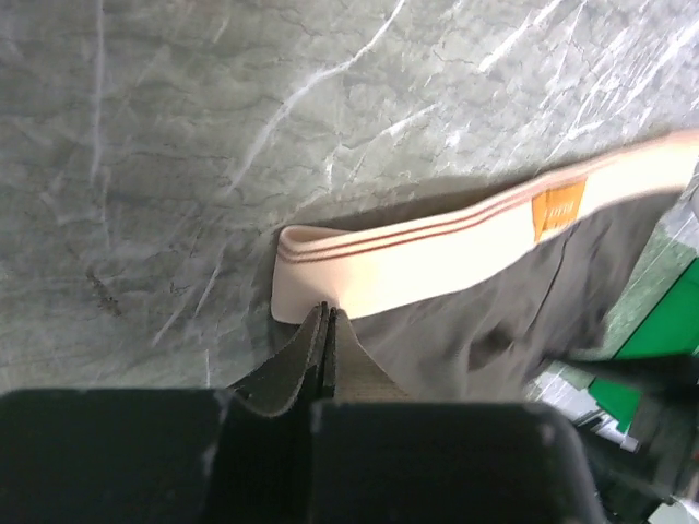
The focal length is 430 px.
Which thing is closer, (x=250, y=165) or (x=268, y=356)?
(x=250, y=165)

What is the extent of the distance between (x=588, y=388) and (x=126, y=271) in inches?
23.60

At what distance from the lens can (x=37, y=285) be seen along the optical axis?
10.9 cm

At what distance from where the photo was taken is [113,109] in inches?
3.87

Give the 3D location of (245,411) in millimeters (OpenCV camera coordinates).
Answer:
(-10, 14, 41)

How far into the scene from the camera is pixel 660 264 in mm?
440

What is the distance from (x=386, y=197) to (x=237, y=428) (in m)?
0.13

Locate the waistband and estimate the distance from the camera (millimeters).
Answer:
(437,262), 181 millimeters

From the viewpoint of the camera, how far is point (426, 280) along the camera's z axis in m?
0.18

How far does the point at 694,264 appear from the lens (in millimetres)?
514

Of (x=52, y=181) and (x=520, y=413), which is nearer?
(x=520, y=413)

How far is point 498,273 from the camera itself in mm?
231

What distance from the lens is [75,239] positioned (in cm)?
10.9

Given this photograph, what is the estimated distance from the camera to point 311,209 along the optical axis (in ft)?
0.48

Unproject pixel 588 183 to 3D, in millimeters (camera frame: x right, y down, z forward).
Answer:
(132, -45, 234)

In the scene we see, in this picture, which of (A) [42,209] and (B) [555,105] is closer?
(A) [42,209]

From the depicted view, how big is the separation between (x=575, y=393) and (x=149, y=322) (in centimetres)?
55.2

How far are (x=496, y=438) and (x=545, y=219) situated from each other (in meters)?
0.21
